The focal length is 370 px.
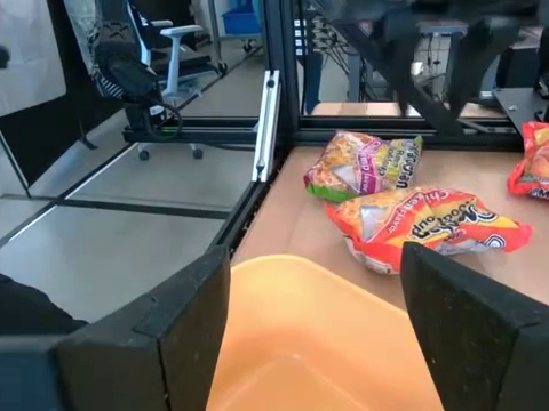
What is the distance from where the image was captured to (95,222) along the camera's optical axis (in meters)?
1.969

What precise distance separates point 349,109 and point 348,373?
52.1 centimetres

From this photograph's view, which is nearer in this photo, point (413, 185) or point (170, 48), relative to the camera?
point (413, 185)

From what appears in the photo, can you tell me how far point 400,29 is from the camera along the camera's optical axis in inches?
11.69

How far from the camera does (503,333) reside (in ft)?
0.212

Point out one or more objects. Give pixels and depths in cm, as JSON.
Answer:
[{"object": "orange-yellow tray", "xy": [311, 331], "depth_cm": 22.3}, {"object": "orange packet", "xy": [426, 223], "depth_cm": 28.8}]

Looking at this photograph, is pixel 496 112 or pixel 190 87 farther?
pixel 190 87

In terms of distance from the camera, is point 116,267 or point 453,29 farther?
point 116,267

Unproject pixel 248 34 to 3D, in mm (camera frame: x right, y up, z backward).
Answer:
(-317, 2108, -4615)

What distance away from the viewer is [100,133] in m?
3.160

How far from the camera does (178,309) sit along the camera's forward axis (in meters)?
0.070

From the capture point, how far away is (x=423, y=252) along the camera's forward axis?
10.0cm

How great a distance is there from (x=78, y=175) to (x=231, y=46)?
9.775ft

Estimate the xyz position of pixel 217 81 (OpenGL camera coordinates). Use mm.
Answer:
(-568, 1246, -3769)

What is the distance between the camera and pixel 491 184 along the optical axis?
410mm

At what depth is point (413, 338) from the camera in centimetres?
17.7

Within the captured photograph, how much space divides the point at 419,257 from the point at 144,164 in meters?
2.625

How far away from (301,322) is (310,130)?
1.206ft
